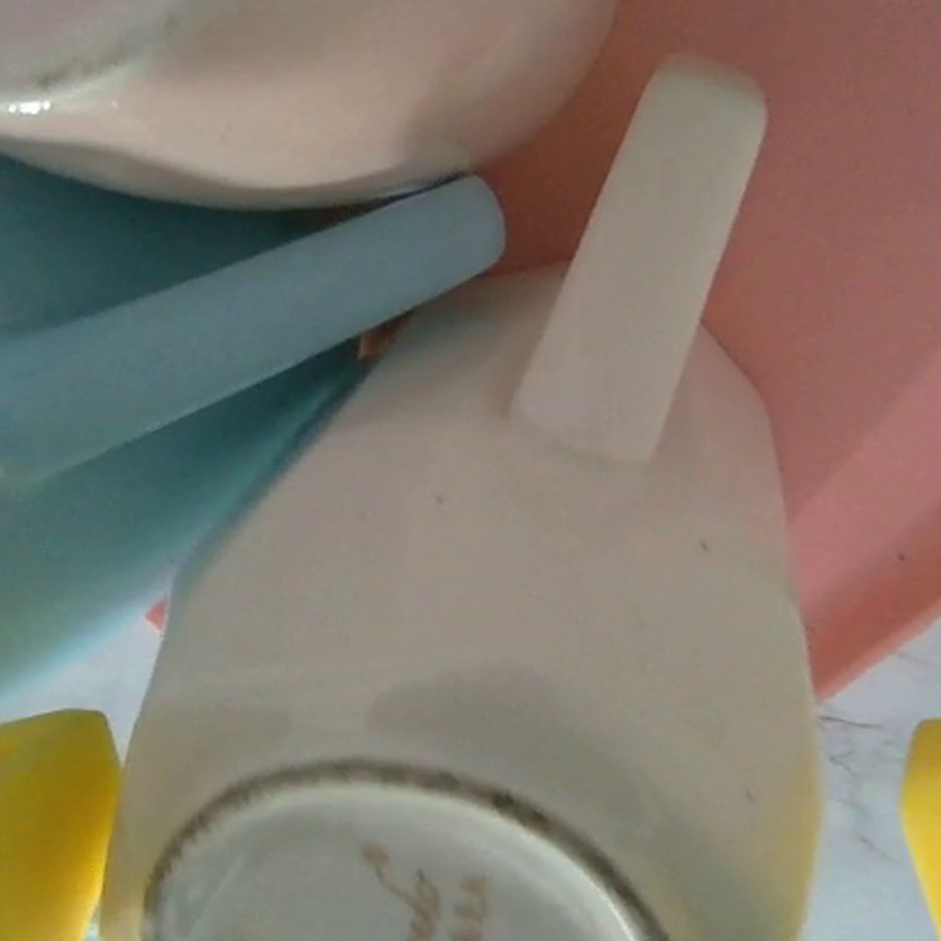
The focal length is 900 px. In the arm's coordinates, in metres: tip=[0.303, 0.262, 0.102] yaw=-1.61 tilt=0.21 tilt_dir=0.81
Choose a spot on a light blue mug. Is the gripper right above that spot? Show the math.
Light blue mug: pixel (42, 377)
Where the gripper would land: (512, 760)
Offset right in the picture: about -0.046 m
Offset up in the picture: about 0.040 m
Picture right, in the arm's axes = (cos(yaw), sin(yaw)) = (cos(-1.61), sin(-1.61)) = (-0.039, -0.999)
Picture up, in the arm's axes = (-sin(yaw), cos(yaw)) = (0.999, -0.039)
Move = offset right * picture right + offset up * picture up = -0.046 * (-0.039, -0.999) + 0.040 * (0.999, -0.039) = (0.042, 0.044) m
New position = tip + move = (0.303, 0.262) + (0.042, 0.044) = (0.345, 0.306) m
Distance to move = sqrt(0.042^2 + 0.044^2) = 0.061 m
Lined up (within 0.02 m)? 0.061 >= 0.02, so no
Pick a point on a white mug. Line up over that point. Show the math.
White mug: pixel (220, 30)
Where the gripper would land: (512, 760)
Offset right in the picture: about -0.018 m
Offset up in the picture: about 0.069 m
Picture right, in the arm's axes = (cos(yaw), sin(yaw)) = (cos(-1.61), sin(-1.61)) = (-0.039, -0.999)
Picture up, in the arm's axes = (-sin(yaw), cos(yaw)) = (0.999, -0.039)
Move = offset right * picture right + offset up * picture up = -0.018 * (-0.039, -0.999) + 0.069 * (0.999, -0.039) = (0.070, 0.015) m
New position = tip + move = (0.303, 0.262) + (0.070, 0.015) = (0.373, 0.277) m
Distance to move = sqrt(0.070^2 + 0.015^2) = 0.072 m
Already lined up (within 0.02 m)? 0.072 >= 0.02, so no
